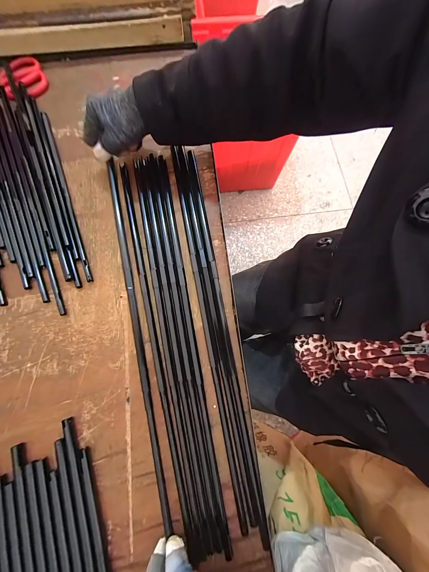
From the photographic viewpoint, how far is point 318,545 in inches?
12.72

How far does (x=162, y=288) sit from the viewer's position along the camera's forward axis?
319 millimetres

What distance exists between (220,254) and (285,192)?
92.0cm

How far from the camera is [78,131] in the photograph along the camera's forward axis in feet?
1.316

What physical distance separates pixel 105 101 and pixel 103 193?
0.413ft

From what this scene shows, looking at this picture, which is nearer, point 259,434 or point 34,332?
point 34,332

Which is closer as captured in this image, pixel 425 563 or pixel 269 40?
pixel 269 40

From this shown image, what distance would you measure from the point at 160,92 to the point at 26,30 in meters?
0.380

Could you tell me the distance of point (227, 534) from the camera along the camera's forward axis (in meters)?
0.252

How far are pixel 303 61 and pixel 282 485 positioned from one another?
0.660 meters

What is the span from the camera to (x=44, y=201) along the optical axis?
36.0 centimetres

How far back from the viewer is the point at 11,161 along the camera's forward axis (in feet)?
1.240

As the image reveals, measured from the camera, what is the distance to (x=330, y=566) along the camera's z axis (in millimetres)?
303

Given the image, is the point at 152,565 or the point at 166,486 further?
the point at 166,486

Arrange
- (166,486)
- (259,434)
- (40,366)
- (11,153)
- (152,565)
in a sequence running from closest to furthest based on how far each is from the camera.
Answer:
(152,565) < (166,486) < (40,366) < (11,153) < (259,434)

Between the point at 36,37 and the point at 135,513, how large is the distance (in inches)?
30.33

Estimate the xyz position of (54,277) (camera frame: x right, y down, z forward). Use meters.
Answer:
(-0.237, -0.012, 0.333)

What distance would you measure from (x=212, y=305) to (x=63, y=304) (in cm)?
21.4

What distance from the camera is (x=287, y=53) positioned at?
23.0cm

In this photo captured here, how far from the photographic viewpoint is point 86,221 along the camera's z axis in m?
0.360

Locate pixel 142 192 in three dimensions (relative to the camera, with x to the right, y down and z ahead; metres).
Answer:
(-0.118, -0.153, 0.368)

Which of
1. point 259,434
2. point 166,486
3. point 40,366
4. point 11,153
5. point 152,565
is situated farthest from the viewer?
point 259,434

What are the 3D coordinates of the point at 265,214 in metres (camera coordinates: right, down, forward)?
(0.240, -0.340, 1.067)
